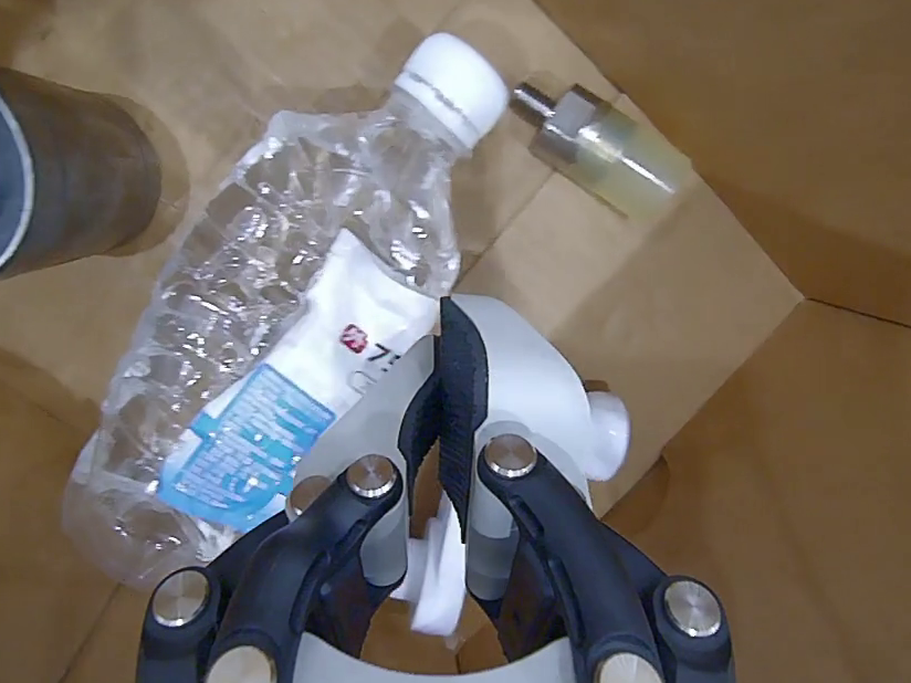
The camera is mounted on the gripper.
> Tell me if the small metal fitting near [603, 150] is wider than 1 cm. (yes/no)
Yes.
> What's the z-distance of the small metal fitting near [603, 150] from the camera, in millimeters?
165
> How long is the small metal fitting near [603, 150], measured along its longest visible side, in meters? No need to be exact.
0.06
